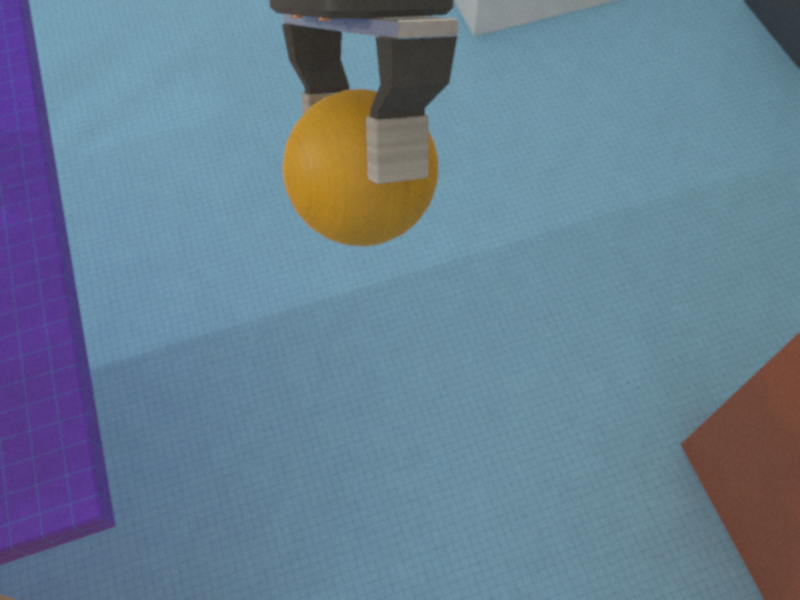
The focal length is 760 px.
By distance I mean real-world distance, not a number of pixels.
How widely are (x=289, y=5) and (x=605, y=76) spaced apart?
1360mm

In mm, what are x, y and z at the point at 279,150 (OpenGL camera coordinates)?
(-231, 286, -1447)

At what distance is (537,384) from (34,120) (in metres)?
0.827

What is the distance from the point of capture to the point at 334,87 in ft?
1.175

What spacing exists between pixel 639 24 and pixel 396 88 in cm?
152.5

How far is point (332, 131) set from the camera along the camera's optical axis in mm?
308

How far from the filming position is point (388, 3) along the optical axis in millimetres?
275

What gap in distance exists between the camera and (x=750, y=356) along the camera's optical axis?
1243 mm

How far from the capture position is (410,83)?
0.270 metres

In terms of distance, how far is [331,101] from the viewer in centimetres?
31.8

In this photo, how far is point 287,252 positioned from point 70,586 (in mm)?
619

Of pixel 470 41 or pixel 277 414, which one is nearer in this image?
pixel 277 414

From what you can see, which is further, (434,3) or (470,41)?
(470,41)

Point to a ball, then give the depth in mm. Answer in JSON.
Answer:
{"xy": [342, 176], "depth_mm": 306}

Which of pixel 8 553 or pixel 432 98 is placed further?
pixel 8 553

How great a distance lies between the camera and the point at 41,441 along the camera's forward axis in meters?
0.535

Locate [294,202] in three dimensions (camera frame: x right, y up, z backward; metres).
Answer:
(-0.046, 0.042, -0.328)

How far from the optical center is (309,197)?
316mm
